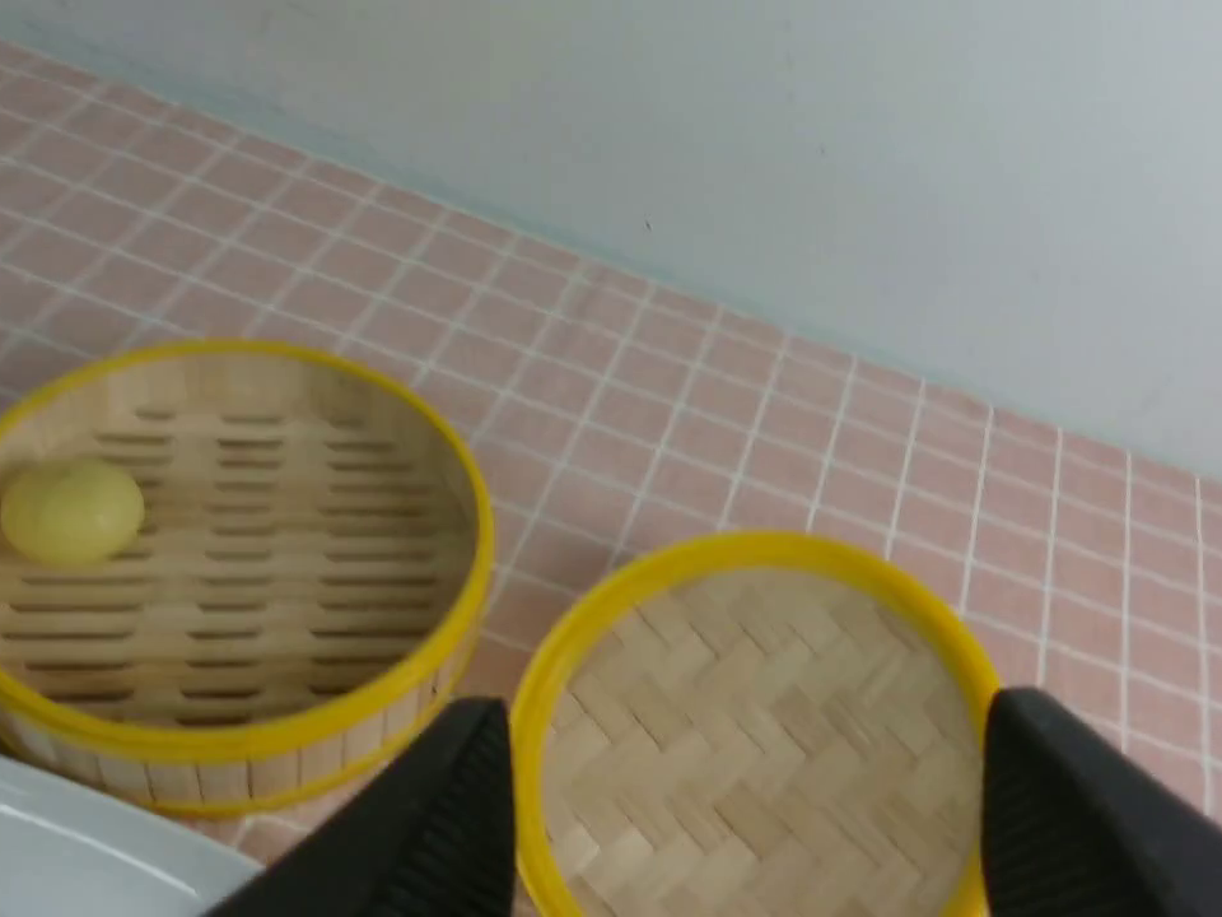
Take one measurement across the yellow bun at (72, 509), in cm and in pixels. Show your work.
Real span ≈ 4.7 cm
Edge pixels: (72, 460), (72, 566)
Span in the image = 566 - 460 = 106 px
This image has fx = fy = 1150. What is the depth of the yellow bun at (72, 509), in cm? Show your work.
Distance = focal length × real span / span in the image = 1150 × 4.7 / 106 = 51.0 cm
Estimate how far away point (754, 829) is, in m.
0.515
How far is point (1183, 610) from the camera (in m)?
0.692
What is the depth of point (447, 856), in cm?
9.3
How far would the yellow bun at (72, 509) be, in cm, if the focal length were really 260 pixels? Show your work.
Distance = focal length × real span / span in the image = 260 × 4.7 / 106 = 11.5 cm
